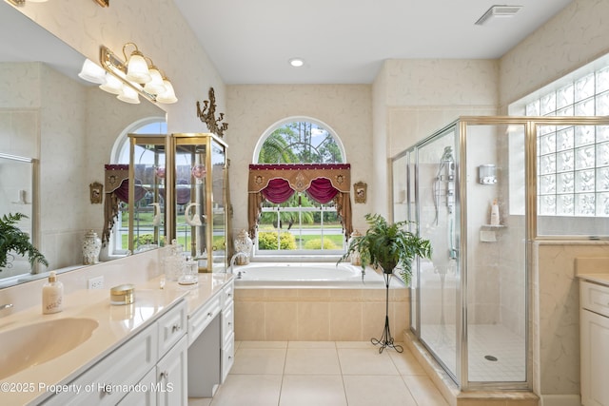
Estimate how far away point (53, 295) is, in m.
1.182
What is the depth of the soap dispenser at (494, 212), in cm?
211.3
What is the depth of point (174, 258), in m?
2.121
